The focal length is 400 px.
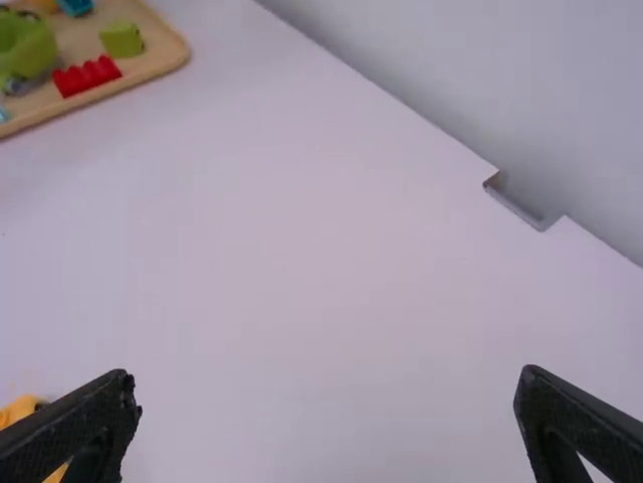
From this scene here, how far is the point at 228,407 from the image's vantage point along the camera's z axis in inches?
9.62

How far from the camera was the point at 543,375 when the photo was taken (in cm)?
8.4

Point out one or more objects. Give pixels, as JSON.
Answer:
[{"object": "car", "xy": [22, 411]}]

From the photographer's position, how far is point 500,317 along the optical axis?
277 mm

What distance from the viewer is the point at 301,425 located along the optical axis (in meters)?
0.238

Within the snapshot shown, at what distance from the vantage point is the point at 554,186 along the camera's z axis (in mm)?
347

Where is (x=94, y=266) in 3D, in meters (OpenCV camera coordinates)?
(-0.176, 0.015, 0.303)

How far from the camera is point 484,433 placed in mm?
235

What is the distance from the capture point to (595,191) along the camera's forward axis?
0.320 meters

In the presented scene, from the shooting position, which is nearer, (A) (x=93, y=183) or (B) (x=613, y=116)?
(B) (x=613, y=116)

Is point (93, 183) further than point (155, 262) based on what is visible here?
Yes

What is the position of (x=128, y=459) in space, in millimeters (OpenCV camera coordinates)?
(-114, 124, 228)

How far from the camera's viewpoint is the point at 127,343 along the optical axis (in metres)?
0.267

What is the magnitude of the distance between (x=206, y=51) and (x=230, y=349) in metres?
0.376

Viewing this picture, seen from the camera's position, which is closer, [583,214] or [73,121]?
[583,214]

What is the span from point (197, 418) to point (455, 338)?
0.175 metres

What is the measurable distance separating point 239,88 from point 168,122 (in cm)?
8.7

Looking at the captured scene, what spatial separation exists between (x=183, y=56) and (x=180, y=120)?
0.339 feet
